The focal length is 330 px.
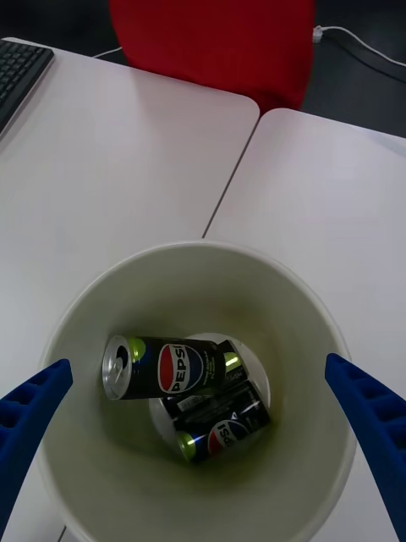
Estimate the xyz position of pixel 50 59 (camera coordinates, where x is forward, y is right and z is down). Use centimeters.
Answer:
(68.1, -31.4, -44.1)

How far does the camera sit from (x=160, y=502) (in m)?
0.235

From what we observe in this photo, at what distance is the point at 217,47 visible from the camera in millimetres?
539

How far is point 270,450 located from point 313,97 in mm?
1759

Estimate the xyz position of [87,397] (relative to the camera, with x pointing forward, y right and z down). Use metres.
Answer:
(0.269, -0.093, 0.101)

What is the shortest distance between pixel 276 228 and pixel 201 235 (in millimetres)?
112

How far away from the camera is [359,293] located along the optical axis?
452mm

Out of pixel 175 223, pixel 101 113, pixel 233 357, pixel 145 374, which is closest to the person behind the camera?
pixel 145 374

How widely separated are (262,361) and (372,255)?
0.772 ft

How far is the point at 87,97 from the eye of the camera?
0.630 m

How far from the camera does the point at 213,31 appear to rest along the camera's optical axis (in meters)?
0.518

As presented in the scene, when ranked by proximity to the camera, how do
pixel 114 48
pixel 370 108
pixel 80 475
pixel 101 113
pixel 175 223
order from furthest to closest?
pixel 114 48, pixel 370 108, pixel 101 113, pixel 175 223, pixel 80 475

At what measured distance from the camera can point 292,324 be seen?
26.0cm

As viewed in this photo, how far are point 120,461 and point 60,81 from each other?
694 millimetres

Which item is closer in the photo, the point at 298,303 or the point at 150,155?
the point at 298,303

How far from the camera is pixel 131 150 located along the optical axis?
0.572m

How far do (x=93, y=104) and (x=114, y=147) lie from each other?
120 mm

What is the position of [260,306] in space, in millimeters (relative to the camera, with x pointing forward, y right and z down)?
(287, 50, 29)

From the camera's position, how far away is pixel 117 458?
26.2cm

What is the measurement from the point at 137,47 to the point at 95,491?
0.676 m

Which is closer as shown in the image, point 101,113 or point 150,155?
point 150,155

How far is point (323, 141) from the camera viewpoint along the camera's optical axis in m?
0.547

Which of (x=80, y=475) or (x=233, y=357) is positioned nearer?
(x=80, y=475)
